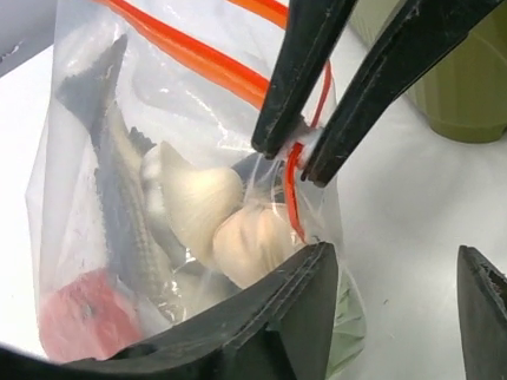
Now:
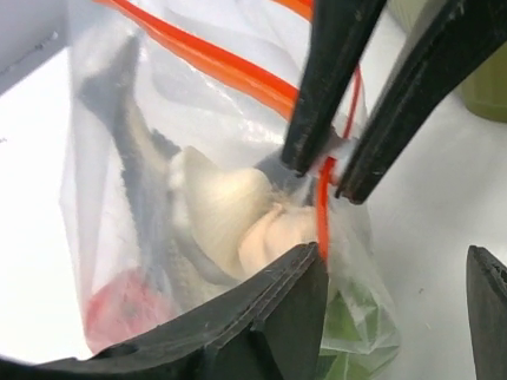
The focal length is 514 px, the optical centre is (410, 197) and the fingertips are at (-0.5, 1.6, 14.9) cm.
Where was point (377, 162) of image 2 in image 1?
[341, 147]
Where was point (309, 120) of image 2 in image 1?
[280, 106]
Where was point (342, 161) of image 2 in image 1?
[309, 146]
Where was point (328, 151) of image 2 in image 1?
[296, 137]
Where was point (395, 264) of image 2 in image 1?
[361, 277]
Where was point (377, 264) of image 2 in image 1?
[350, 272]
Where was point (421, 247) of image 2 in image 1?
[386, 260]
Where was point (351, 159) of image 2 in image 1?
[317, 144]
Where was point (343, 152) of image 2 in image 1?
[310, 139]
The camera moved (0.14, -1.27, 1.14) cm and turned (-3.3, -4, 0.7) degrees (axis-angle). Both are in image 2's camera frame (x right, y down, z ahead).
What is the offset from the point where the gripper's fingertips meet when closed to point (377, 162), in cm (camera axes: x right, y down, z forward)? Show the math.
Same point in image 1: (341, 147)
Lens distortion: small
Without the rotation = (341, 147) rotated by (3.3, 4, -0.7) degrees = (376, 118)
Parallax in y = 118 − 162 = -44 px
Pixels from centre = 118 − 197 = -79 px
Depth = (focal length × move down − pixels from centre × move ahead) / parallax = (514 × (-1.27) − (-79) × 1.14) / (-44) = (-652.78 − (-90.06)) / (-44) = -562.72 / (-44) = 12.8 cm
Right of the camera = (x − centre x) × depth / focal length = (377 − 410) × 12.8 / 514 = -0.8 cm
Down from the camera = (y − centre y) × depth / focal length = (162 − 197) × 12.8 / 514 = -0.9 cm
From the fingertips = (right, down, depth) − fingertips = (-0.8, -0.9, 12.8) − (-0.5, 1.6, 14.9) = (-0.3, -2.5, -2.1) cm
Between the fingers? no
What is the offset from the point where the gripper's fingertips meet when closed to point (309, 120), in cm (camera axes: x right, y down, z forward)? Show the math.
Same point in image 1: (280, 106)
Lens distortion: small
Without the rotation = (280, 106) rotated by (3.3, 4, -0.7) degrees = (315, 78)
Parallax in y = 78 − 120 = -42 px
Pixels from centre = 78 − 197 = -119 px
Depth = (focal length × move down − pixels from centre × move ahead) / parallax = (514 × (-1.27) − (-119) × 1.14) / (-42) = (-652.78 − (-135.66)) / (-42) = -517.12 / (-42) = 12.3 cm
Right of the camera = (x − centre x) × depth / focal length = (309 − 410) × 12.3 / 514 = -2.4 cm
Down from the camera = (y − centre y) × depth / focal length = (120 − 197) × 12.3 / 514 = -1.8 cm
From the fingertips = (right, down, depth) − fingertips = (-2.4, -1.8, 12.3) − (-0.5, 1.6, 14.9) = (-1.9, -3.4, -2.6) cm
Between the fingers? no
